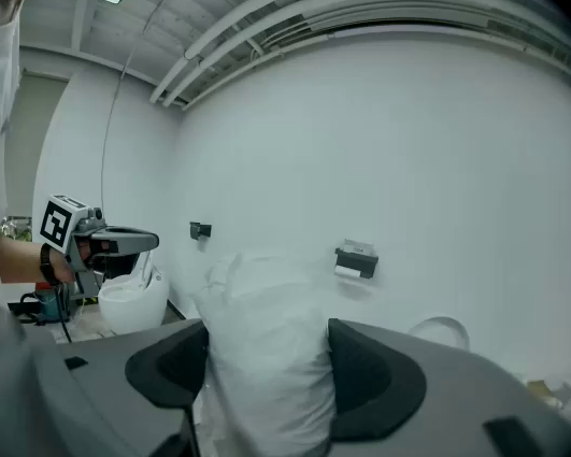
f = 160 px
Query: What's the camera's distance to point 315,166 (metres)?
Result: around 0.822 m
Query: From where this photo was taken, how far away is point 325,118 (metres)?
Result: around 0.811 m
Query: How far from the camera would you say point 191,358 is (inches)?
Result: around 2.2 in
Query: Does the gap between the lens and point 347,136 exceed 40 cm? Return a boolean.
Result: true
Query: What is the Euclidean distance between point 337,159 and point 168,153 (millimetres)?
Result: around 2181 mm
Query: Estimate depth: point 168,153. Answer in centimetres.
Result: around 177.0 cm
